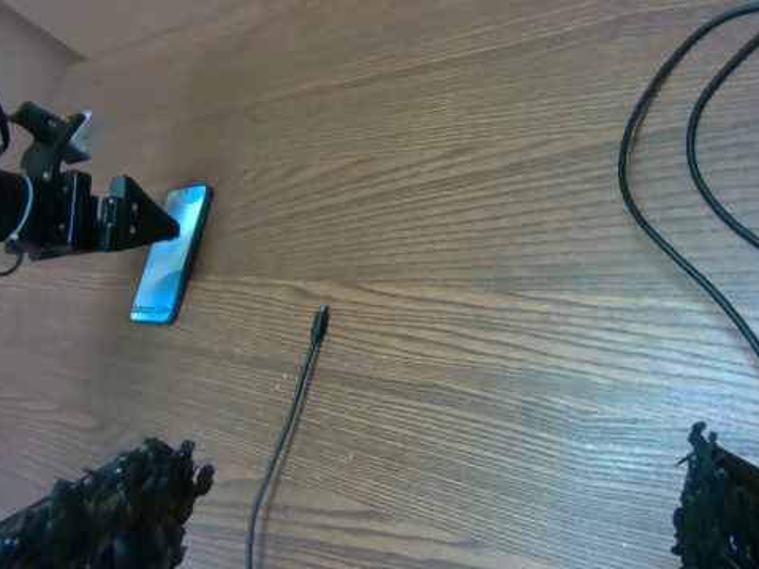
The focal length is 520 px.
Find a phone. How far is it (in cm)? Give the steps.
Position in the image: (187, 203)
Edges: (151, 323), (192, 187)
Size in pixels = √((192 - 151)² + (323 - 187)²) = 142 px
Actual size ≈ 15.6 cm
Distance from the camera = focal length × actual size / size in pixels = 520 × 15.6 / 142 = 57.1 cm
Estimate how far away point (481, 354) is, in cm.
35.5
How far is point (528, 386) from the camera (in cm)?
33.2
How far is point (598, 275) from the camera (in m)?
0.333
